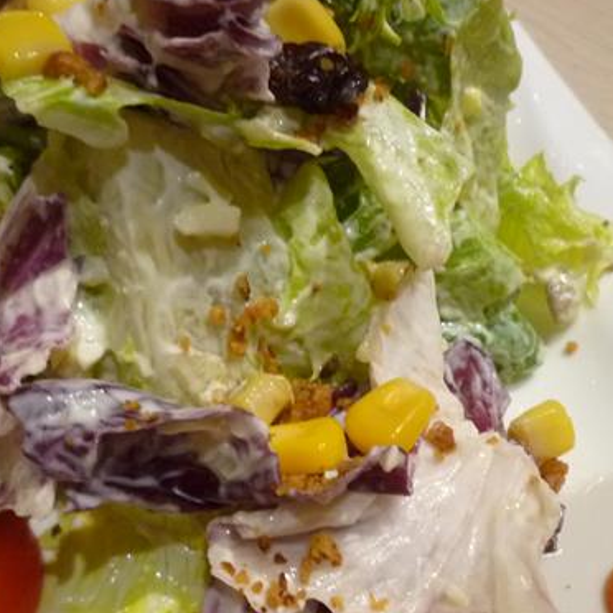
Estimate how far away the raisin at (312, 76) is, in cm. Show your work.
Edge pixels: (268, 80), (369, 80)
True size ≈ 1.9 cm
Apparent size = 369 - 268 = 101 px
Focal length ≈ 760 px
Depth = focal length * true size / apparent size = 760 * 1.9 / 101 = 14.3 cm
